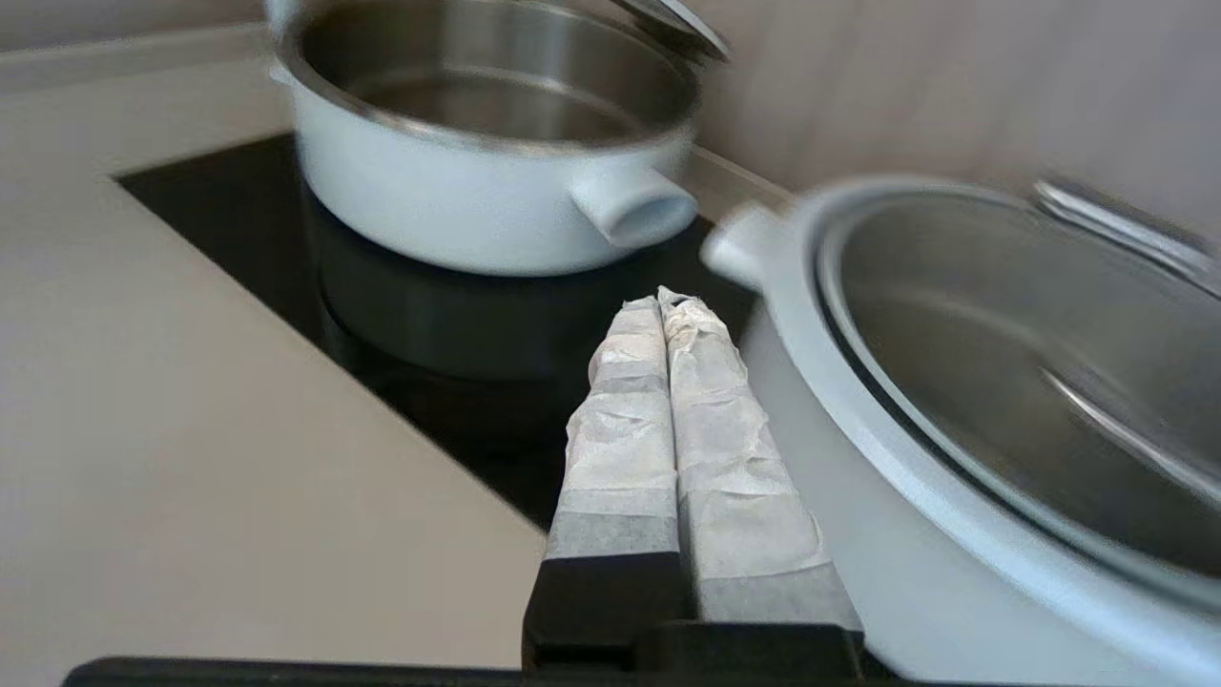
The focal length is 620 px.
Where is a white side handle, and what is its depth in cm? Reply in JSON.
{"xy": [637, 206], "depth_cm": 41.4}
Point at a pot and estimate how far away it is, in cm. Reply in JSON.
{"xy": [498, 111], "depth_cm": 60.4}
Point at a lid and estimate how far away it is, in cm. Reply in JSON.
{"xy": [1027, 335], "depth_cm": 41.4}
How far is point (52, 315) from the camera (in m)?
0.362
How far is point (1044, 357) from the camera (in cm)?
41.1
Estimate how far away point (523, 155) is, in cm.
38.1
